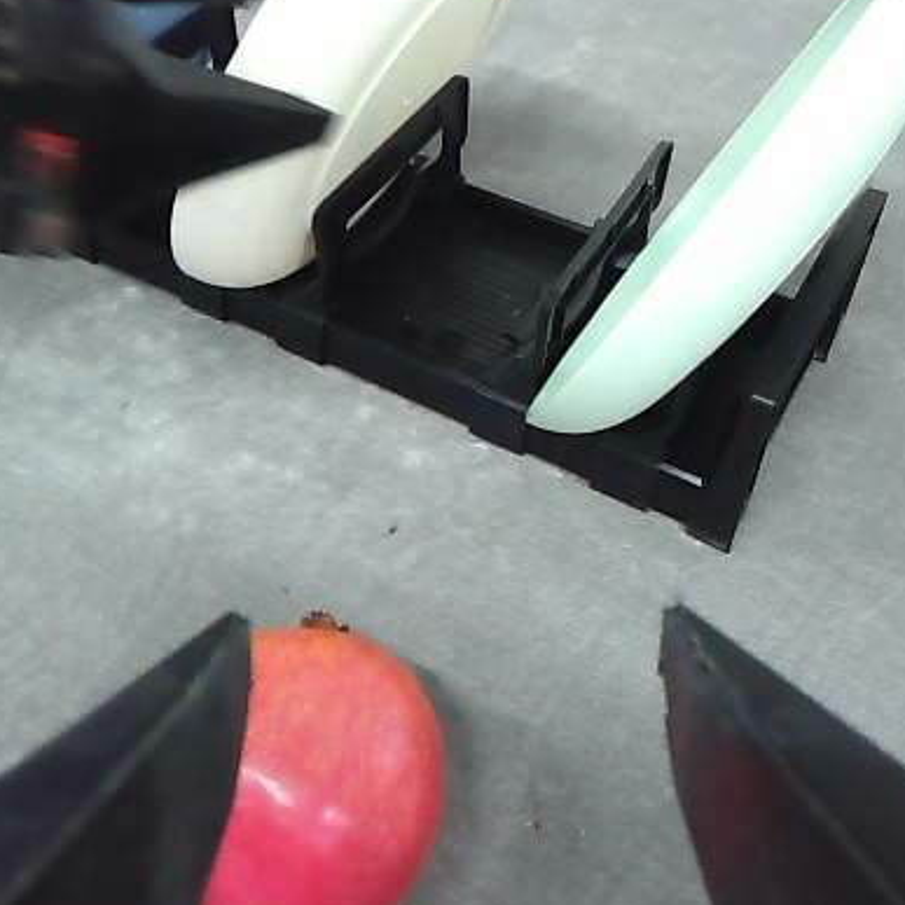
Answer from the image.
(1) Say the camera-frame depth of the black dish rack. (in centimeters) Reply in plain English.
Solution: I'd say 44.8 centimetres.
